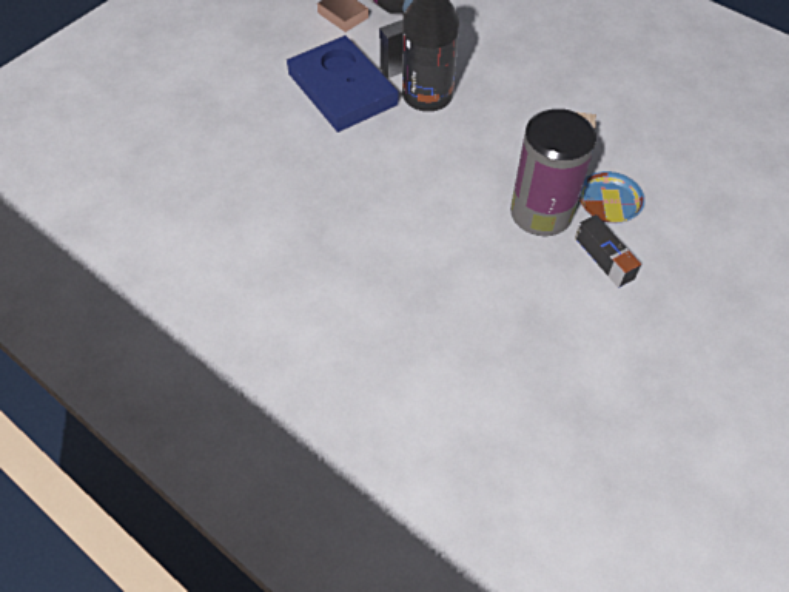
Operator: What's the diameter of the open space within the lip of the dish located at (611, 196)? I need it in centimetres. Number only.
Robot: 7
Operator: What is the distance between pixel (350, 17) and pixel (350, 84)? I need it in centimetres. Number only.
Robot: 13
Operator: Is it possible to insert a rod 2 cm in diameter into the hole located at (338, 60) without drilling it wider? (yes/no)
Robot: Yes.
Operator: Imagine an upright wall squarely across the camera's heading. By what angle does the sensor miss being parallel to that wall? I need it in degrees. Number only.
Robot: 57
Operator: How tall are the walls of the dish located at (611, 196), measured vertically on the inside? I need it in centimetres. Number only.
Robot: 1
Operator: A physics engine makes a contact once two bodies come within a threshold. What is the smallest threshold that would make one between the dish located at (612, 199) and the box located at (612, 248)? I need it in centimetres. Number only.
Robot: 1
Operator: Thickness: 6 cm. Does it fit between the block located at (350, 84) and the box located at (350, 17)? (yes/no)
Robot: No.
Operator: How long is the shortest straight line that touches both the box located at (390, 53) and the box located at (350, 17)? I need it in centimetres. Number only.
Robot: 8
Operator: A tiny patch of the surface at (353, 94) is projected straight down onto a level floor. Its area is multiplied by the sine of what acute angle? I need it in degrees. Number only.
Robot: 90
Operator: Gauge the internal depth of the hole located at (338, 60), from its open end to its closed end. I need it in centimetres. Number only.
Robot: 1
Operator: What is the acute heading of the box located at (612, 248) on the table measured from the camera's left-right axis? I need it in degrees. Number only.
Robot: 60
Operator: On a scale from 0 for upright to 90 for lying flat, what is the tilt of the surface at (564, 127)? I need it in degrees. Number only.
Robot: 90
